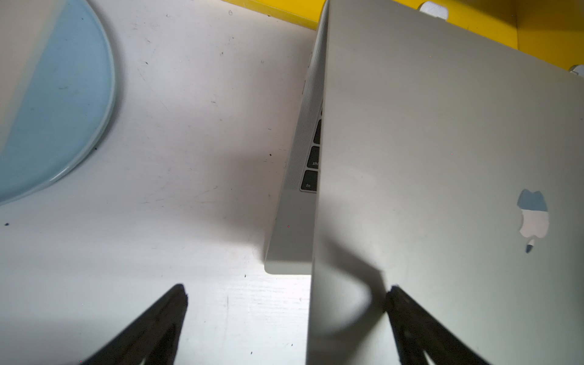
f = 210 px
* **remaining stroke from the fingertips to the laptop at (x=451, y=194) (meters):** 0.034
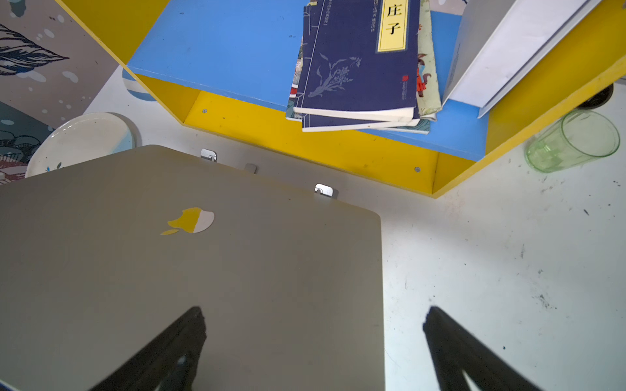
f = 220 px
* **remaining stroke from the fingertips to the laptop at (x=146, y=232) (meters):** 0.071
